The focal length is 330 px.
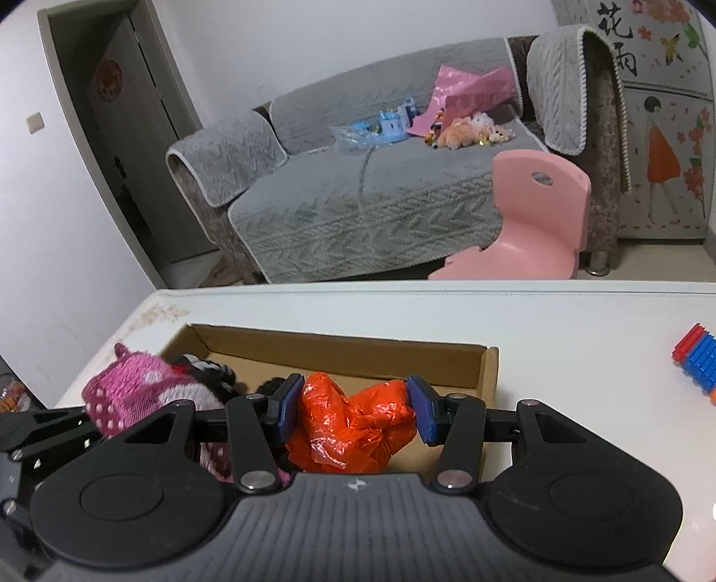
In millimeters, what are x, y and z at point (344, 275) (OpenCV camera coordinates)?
(-45, -109, 1156)

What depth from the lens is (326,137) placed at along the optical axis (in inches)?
53.25

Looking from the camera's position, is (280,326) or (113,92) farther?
(113,92)

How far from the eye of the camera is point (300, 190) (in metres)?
1.076

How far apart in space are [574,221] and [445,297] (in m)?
0.384

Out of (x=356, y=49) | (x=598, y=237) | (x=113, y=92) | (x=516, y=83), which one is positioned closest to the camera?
(x=598, y=237)

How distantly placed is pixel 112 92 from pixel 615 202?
263.2cm

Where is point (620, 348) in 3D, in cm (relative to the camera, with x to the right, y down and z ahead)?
(20.3, 3.2, 19.6)

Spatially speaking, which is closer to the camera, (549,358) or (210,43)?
(549,358)

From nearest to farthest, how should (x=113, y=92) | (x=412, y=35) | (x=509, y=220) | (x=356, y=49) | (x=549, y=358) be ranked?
1. (x=549, y=358)
2. (x=509, y=220)
3. (x=412, y=35)
4. (x=356, y=49)
5. (x=113, y=92)

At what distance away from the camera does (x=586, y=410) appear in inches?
6.94

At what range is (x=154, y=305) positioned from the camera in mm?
541

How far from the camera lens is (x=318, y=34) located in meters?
1.140

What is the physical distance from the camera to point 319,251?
1124mm

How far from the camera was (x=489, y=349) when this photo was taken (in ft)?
0.622

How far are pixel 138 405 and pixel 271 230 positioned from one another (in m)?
1.095

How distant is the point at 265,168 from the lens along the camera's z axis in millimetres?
1356

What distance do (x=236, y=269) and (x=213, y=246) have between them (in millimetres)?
830

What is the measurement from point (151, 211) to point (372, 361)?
2.379 metres

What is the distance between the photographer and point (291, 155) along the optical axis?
146.6 centimetres

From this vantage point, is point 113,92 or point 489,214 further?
point 113,92

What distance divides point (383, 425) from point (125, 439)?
87 millimetres

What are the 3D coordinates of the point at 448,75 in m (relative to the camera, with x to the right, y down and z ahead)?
(0.346, -0.873, 1.004)
